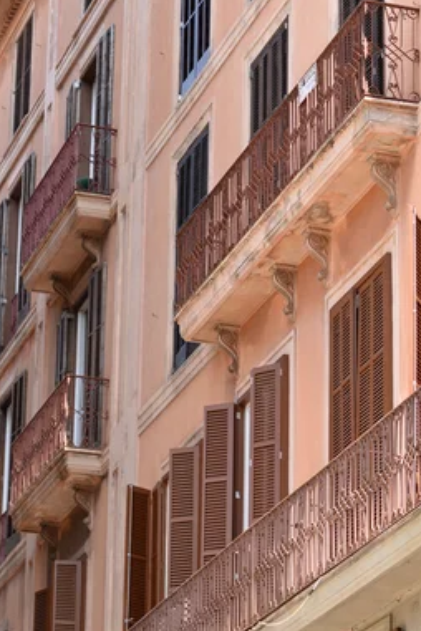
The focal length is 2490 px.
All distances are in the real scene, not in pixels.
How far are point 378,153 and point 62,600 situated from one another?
10554 mm

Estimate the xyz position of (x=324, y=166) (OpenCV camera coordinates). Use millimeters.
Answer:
(1078, -1416, 23632)

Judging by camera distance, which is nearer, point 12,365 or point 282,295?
point 282,295

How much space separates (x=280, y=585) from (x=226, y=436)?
12.4 feet

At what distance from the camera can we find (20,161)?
39.1 metres

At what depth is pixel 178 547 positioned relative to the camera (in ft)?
89.5

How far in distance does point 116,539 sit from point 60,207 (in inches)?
210

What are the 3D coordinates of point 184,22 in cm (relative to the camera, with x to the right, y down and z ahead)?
(-32, -367, 3116)

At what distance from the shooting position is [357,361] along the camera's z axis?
23.5 m

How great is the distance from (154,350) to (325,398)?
628 cm

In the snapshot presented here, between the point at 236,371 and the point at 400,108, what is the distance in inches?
201

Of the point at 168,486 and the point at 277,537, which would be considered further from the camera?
the point at 168,486

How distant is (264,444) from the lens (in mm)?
25424

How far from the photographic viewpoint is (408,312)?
2234 centimetres

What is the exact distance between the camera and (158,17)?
32210 millimetres

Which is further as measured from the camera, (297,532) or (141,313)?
(141,313)

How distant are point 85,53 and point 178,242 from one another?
334 inches

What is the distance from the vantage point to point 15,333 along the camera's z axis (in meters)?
37.2

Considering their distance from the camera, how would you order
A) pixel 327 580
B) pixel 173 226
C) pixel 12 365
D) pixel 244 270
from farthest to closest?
pixel 12 365
pixel 173 226
pixel 244 270
pixel 327 580

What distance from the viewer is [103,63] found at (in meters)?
34.6

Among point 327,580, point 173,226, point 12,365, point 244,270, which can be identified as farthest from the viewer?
point 12,365

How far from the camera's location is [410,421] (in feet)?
68.1

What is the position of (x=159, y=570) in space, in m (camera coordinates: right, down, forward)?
(-0.58, 2.93, 28.64)
